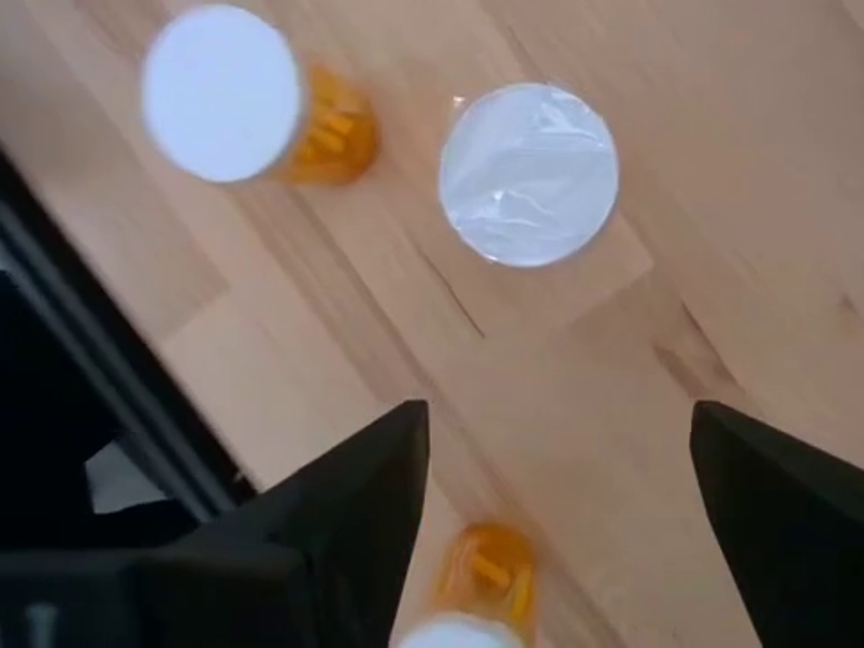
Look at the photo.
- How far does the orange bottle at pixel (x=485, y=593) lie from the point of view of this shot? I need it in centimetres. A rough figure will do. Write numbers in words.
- nineteen centimetres
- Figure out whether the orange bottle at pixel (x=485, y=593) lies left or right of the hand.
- left
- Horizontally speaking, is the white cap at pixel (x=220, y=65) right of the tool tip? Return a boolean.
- false
